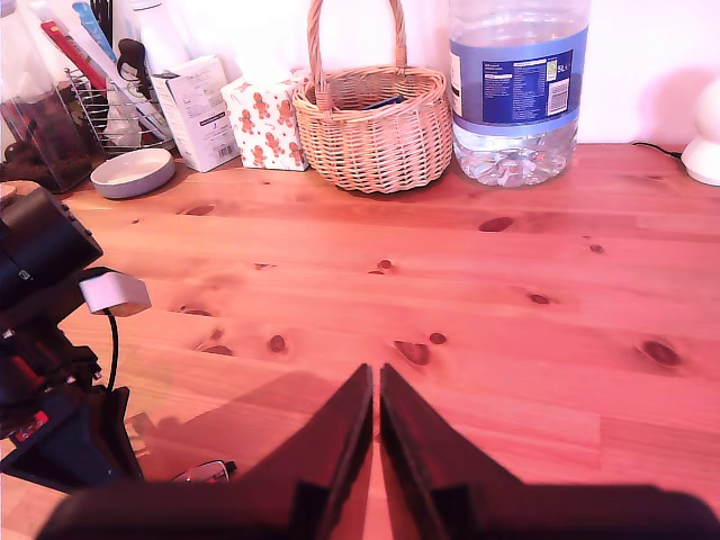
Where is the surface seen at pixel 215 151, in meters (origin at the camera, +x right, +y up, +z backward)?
(-0.247, 0.197, -0.828)

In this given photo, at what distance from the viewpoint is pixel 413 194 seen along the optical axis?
2.216ft

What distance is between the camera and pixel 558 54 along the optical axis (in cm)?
54.6

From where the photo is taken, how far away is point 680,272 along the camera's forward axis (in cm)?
48.3

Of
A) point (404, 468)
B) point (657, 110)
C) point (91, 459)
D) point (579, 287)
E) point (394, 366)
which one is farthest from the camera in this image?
point (657, 110)

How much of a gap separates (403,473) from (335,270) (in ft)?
1.556

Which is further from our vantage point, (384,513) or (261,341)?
(261,341)

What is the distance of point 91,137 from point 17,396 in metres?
0.742

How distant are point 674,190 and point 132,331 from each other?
24.52 inches

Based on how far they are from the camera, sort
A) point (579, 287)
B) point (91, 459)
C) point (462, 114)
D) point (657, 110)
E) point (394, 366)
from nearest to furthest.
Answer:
1. point (91, 459)
2. point (394, 366)
3. point (579, 287)
4. point (462, 114)
5. point (657, 110)

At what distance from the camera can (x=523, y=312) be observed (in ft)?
1.538

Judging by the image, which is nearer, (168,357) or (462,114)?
(168,357)

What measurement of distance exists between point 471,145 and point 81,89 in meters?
0.679

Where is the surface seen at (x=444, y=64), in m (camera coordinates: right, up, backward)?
(0.108, 0.291, -0.715)

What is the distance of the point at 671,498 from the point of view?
56 millimetres

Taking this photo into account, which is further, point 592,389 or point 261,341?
point 261,341

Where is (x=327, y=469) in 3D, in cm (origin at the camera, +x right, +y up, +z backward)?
(-0.6, -3.1, -8.1)

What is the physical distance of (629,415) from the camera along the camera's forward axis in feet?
1.213

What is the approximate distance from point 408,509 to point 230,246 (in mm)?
579

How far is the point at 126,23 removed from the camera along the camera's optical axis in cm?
78.9

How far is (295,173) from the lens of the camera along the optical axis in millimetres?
776

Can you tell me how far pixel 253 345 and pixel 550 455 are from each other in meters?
0.276

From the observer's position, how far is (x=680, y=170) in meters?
0.626
